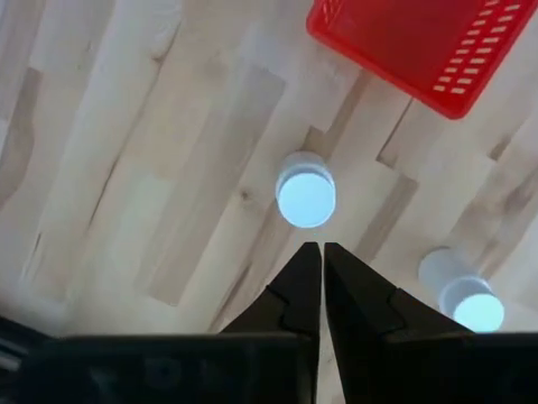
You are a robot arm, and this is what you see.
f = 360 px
> Where does the red basket at (434, 44) sit laterally compared with the fingertips? [inches] A rough figure will do.
4 inches to the right
> From the fingertips, how far forward (along the gripper axis) is the red basket at (434, 44)? [inches] A rough figure will do.
about 7 inches
> Does the hand have to go higher or lower in its camera image to point at the red basket at (434, 44)?
up
